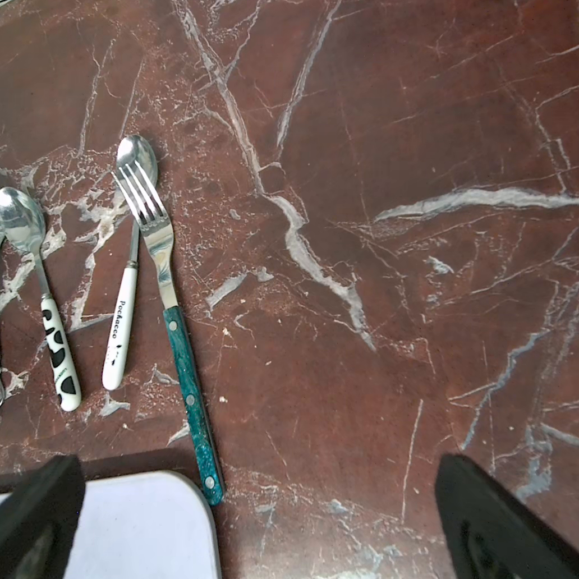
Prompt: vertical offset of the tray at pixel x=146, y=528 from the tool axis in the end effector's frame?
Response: down by 16.3 cm

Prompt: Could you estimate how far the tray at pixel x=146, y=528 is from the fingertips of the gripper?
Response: 19.5 cm

